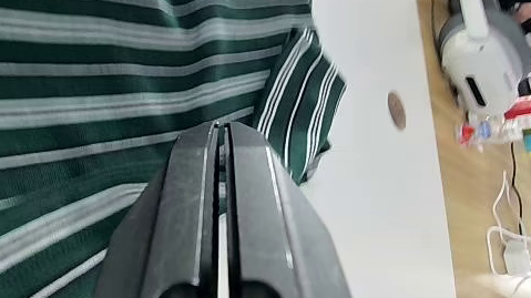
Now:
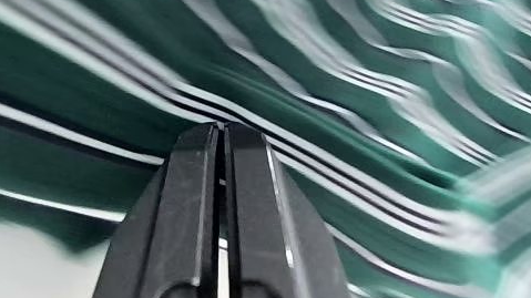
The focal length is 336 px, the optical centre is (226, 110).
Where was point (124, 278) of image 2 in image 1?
on the gripper
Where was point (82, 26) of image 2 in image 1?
out of view
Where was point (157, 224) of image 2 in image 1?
on the gripper
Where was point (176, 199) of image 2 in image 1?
on the gripper
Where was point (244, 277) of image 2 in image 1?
on the gripper
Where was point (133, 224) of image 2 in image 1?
on the gripper
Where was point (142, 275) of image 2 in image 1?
on the gripper
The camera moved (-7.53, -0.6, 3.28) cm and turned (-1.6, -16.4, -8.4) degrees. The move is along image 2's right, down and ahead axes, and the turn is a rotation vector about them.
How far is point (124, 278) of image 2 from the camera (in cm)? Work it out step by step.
Same point in image 1: it moves with the camera, so can't triangulate
Depth ≈ 5.6 cm
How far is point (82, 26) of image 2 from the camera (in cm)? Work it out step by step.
Same point in image 1: out of view, so can't triangulate
Depth ≈ 9.1 cm
